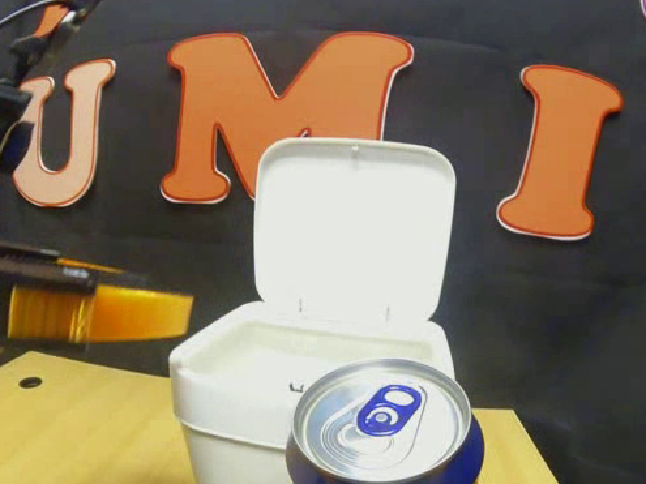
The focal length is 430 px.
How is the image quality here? Brightly lit but slightly soft
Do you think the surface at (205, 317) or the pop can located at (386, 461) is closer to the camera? pop can located at (386, 461)
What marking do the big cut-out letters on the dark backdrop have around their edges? They have a darker red-orange line running just inside a pale outer edge.
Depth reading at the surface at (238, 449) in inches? 9.0
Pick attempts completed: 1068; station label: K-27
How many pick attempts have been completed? 1068 pick attempts have been completed.
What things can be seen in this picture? There is an open white bin, a drink can, a light wooden table, large cut-out letters on a dark backdrop, and part of a gripper with an orange tip.
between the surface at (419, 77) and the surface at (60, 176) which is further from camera surface at (60, 176)
